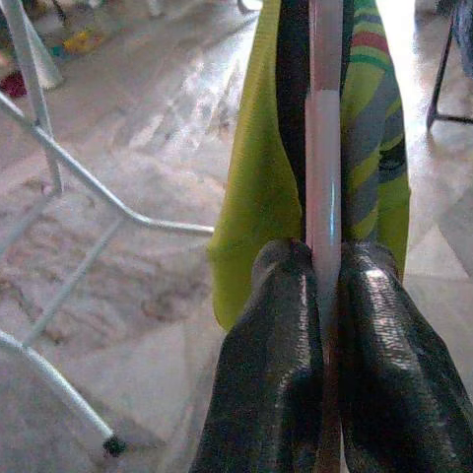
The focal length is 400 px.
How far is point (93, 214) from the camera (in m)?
1.044
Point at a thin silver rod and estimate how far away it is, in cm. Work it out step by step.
Position in the image: (72, 280)
Edges: (23, 347), (119, 217)
Span in pixels = sqrt((119 - 23)^2 + (347 - 217)^2) = 162 px
True span ≈ 30.2 cm
Distance from the camera = focal length * true span / span in pixels = 400 * 30.2 / 162 = 74.6 cm
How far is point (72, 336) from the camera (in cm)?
83.5
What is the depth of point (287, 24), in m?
0.101
